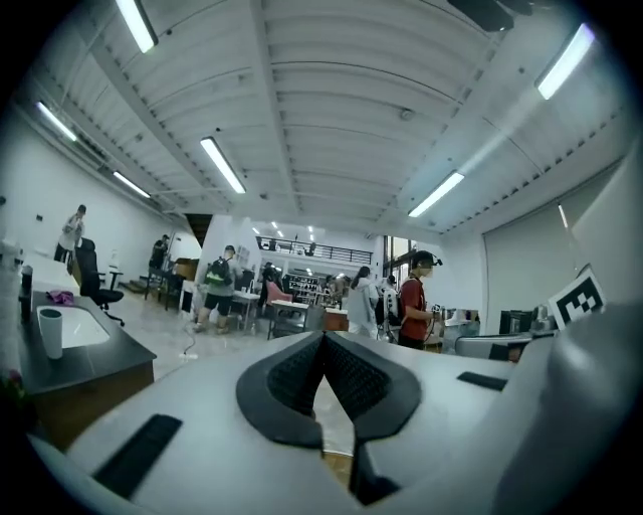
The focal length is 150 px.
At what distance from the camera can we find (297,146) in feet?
5.748

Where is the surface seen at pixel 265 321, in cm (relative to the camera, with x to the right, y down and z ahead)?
(-120.7, 138.3, 295.4)

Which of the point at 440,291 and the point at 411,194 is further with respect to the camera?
the point at 440,291

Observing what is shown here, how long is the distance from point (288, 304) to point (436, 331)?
11.154 ft

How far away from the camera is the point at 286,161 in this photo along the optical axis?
1.915 m

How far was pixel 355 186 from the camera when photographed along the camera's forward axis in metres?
2.420

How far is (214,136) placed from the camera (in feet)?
4.970

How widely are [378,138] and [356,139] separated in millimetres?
264

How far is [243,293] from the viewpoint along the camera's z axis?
2.930 meters

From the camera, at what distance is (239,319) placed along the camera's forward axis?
2.782 metres

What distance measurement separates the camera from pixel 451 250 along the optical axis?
310.5 cm

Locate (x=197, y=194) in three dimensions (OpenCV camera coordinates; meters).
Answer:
(-3.125, -1.537, 2.992)

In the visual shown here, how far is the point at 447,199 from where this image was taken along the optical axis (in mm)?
2179

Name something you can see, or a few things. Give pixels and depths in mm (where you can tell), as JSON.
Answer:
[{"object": "hall ahead", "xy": [233, 348], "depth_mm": 1898}, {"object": "grey cup", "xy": [51, 330]}]

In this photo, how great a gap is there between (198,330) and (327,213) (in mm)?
3564

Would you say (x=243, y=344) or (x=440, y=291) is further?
(x=440, y=291)

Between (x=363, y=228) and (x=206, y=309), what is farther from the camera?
(x=363, y=228)

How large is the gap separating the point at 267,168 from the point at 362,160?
148.9 centimetres
